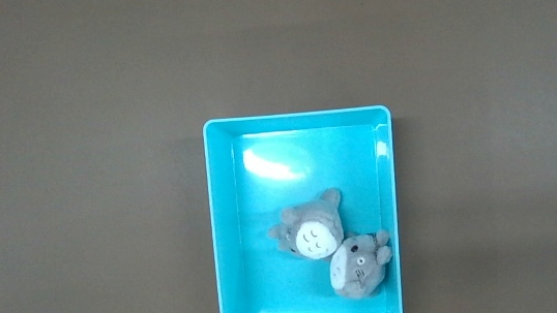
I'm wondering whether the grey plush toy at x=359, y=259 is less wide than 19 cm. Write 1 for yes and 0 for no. 1
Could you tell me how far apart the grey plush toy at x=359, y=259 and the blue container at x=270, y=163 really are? Going straight from the grey plush toy at x=359, y=259 to the blue container at x=270, y=163 covers 20.2 cm.
